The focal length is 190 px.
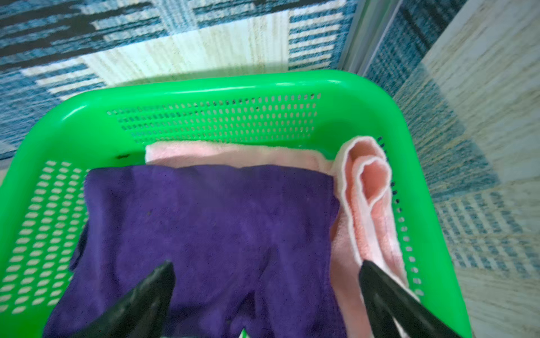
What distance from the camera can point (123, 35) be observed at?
0.213 m

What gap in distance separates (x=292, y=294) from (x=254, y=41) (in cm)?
27.1

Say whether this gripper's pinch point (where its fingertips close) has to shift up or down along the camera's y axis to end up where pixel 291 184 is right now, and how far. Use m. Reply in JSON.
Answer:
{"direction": "up", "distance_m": 0.033}

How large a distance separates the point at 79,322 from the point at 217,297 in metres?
0.126

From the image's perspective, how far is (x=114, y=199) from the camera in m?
0.209

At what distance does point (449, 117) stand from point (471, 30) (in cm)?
6.7

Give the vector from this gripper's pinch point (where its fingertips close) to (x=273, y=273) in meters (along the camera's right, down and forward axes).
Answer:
(0.007, 0.038, 0.074)

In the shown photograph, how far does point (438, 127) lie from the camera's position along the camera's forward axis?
197 millimetres

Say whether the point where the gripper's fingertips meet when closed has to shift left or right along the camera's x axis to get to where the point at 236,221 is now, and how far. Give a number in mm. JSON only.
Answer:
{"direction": "left", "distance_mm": 31}

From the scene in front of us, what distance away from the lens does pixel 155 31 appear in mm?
216

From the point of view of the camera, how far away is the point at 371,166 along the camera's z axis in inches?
6.44

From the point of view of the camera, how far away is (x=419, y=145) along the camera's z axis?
0.738 feet

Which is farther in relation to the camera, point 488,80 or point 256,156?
point 256,156

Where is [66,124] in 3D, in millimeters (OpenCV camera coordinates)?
(-219, -43, 207)

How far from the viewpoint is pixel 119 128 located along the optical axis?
0.770 ft

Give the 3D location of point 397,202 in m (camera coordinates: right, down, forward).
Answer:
(0.114, 0.030, 0.166)

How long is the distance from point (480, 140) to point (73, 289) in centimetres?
39.5

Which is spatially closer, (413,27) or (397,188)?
(397,188)

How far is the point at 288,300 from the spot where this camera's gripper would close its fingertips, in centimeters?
7.9

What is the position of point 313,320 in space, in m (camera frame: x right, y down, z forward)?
(0.035, 0.107, 0.141)

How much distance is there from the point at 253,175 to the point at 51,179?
0.212 metres

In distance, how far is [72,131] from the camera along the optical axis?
0.214 metres

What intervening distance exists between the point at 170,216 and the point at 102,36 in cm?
20.0

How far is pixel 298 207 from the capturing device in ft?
0.598

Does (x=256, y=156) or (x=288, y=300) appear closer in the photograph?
(x=288, y=300)
